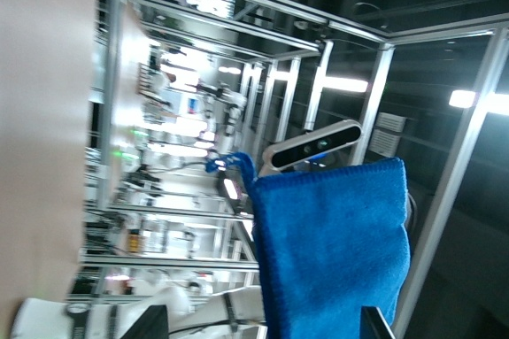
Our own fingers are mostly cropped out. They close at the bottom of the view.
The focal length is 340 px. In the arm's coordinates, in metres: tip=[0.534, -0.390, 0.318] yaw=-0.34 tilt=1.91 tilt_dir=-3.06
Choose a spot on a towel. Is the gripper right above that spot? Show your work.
Towel: at (331, 236)
Spot straight below the gripper: (264, 328)
Offset right in the image ≈ 0.003 m
Offset up in the image ≈ -0.047 m, after correcting for the viewing angle (in raw pixels, the point is above the landing spot)
Image right, in the arm's axes = (cos(yaw), sin(yaw)) = (cos(-0.34), sin(-0.34)) = (0.943, -0.333)
Image up, in the arm's axes = (-sin(yaw), cos(yaw)) = (0.333, 0.943)
Move = offset right × image right + offset up × image up = 0.003 × (0.943, -0.333) + (-0.047) × (0.333, 0.943) = (-0.013, -0.045) m
Goal = tip + move = (0.534, -0.390) + (-0.013, -0.045) = (0.521, -0.435) m
Distance to move = √((-0.013)² + (-0.045)²) = 0.047 m
Lined up (within 0.02 m)? 0.047 ≥ 0.02, so no
